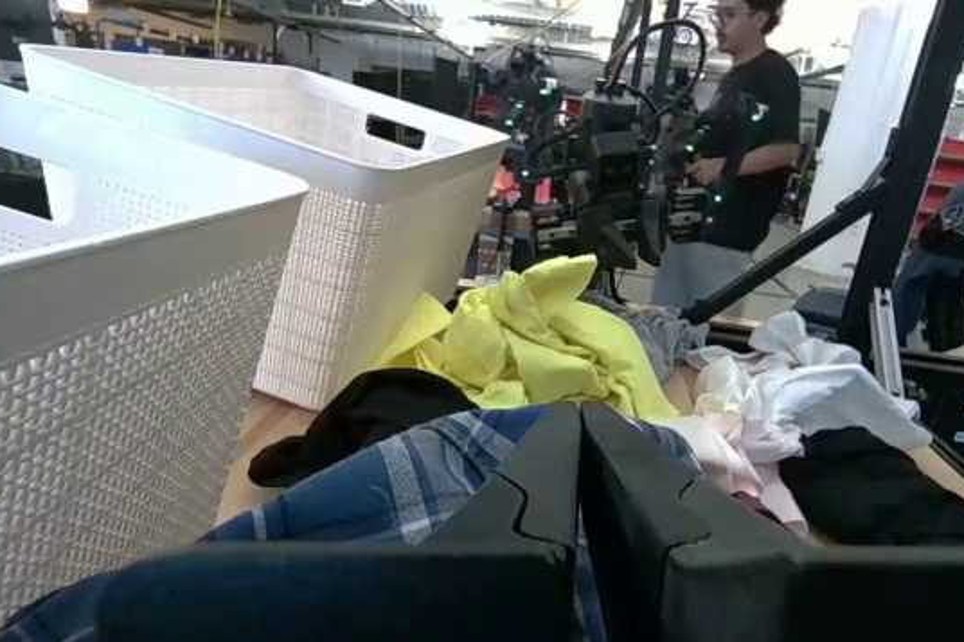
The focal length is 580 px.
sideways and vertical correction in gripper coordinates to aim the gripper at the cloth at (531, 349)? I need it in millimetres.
10 millimetres to the left and 121 millimetres down
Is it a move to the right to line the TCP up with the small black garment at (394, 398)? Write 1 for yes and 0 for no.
0
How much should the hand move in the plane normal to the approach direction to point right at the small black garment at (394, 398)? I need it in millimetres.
98 millimetres to the left and 116 millimetres down
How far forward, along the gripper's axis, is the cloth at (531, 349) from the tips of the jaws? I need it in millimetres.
341 millimetres
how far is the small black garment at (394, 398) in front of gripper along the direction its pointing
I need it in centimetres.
24.4 centimetres
